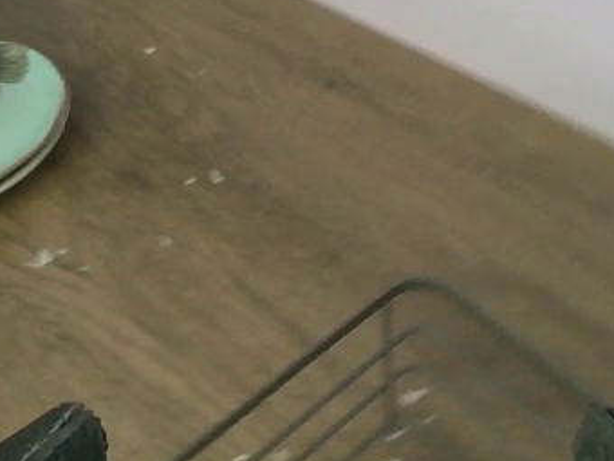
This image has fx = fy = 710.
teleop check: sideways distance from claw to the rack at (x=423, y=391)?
Right by 52 mm.
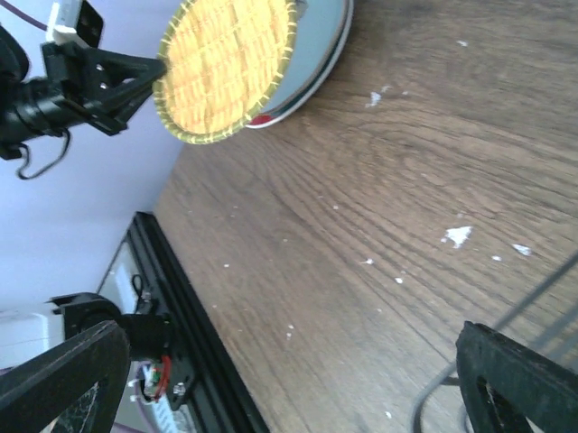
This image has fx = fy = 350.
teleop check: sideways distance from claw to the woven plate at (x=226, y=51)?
Left by 65 mm.
